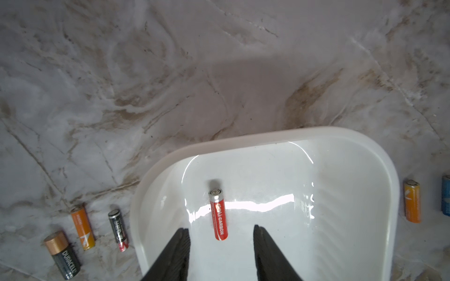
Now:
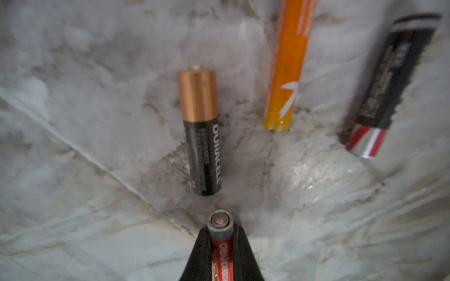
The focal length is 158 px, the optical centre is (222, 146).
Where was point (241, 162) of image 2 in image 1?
[85, 258]
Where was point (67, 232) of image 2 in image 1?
out of view
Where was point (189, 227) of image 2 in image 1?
out of view
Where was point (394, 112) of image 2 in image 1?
[117, 234]
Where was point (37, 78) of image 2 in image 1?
out of view
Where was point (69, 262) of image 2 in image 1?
out of view
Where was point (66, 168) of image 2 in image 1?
out of view
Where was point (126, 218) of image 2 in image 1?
out of view
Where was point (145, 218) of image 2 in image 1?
out of view
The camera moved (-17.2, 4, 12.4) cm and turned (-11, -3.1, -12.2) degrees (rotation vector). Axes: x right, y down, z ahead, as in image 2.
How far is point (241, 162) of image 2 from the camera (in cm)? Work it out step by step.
Same point in image 1: (85, 258)
Lens distortion: small, but non-square pixels can throw off triangulation
Estimated depth: about 7.9 cm
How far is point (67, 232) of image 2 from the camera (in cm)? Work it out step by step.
Same point in image 1: out of view, so can't triangulate
Estimated depth: about 11.2 cm
